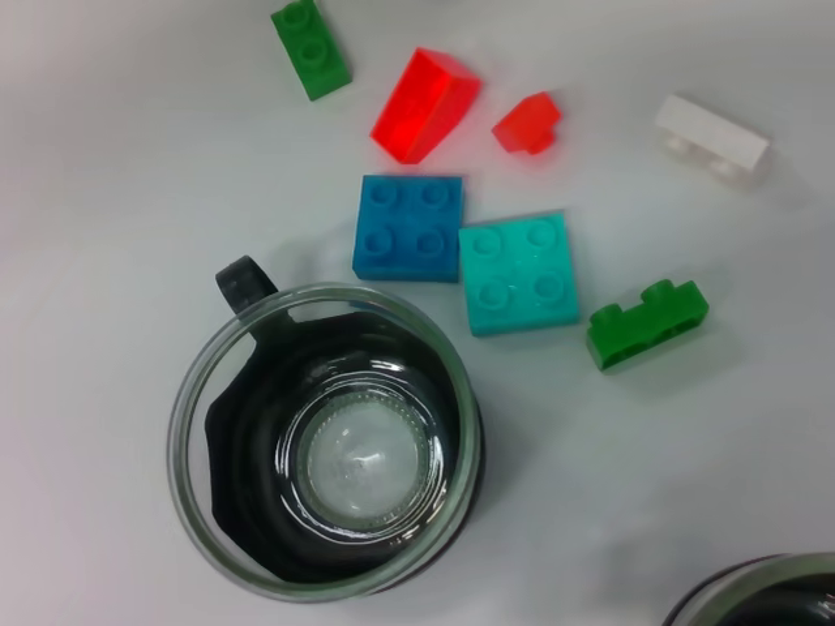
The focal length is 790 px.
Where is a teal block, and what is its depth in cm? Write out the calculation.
Location: (517, 270)
Opposite edges: (509, 220), (526, 329)
Span in the image = √((526 − 509)² + (329 − 220)²) = 110 px
Real span ≈ 3.4 cm
Distance from the camera = focal length × real span ÷ span in the image = 790 × 3.4 ÷ 110 = 24.4 cm
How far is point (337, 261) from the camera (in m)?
0.25
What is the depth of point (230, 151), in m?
0.27
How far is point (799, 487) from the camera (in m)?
0.21
